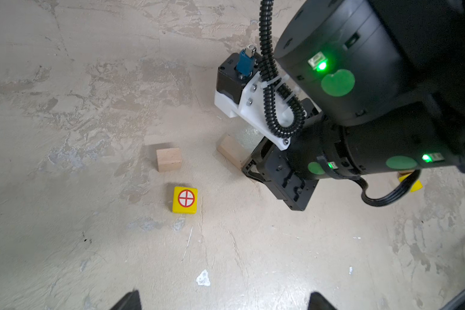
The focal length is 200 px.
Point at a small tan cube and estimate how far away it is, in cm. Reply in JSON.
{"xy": [168, 155], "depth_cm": 25.0}
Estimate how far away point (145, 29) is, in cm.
33.1
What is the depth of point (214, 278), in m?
0.252
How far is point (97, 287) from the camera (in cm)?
21.8
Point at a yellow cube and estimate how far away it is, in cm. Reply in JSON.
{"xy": [184, 205], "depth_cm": 24.8}
